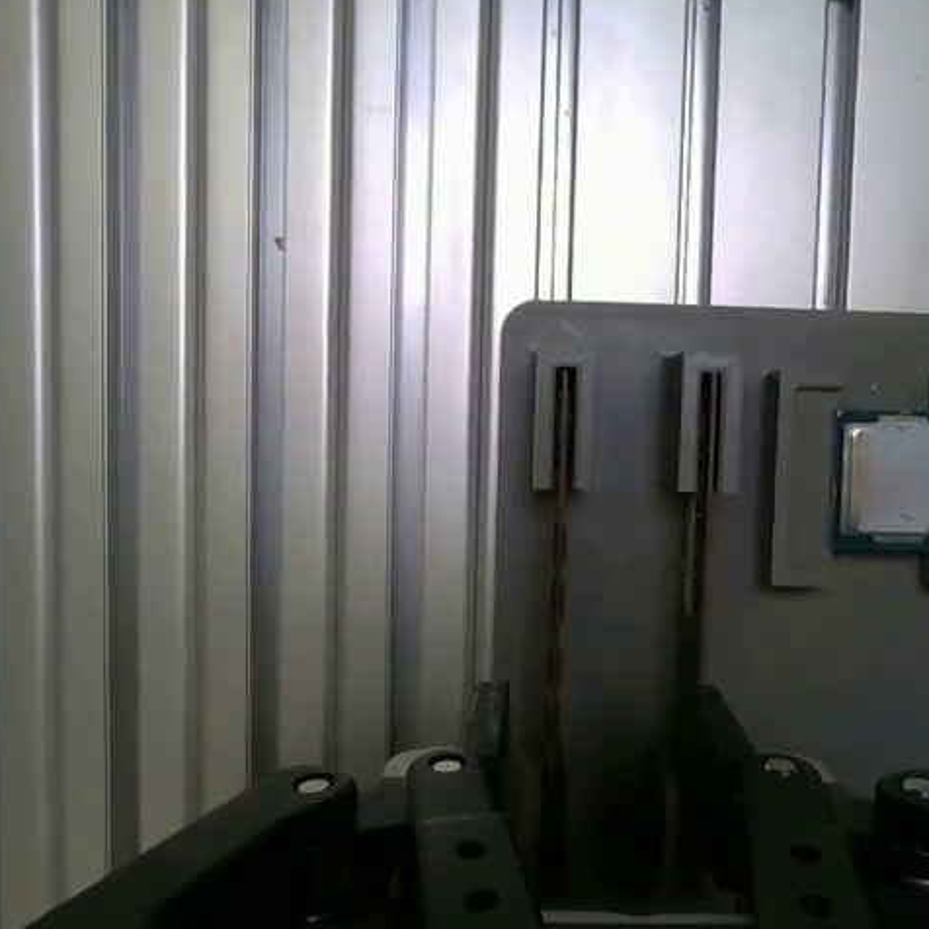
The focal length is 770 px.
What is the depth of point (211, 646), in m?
0.22
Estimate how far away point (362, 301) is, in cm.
21.3
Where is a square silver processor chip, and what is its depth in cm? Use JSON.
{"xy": [902, 459], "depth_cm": 20.0}
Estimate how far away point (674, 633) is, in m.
0.21
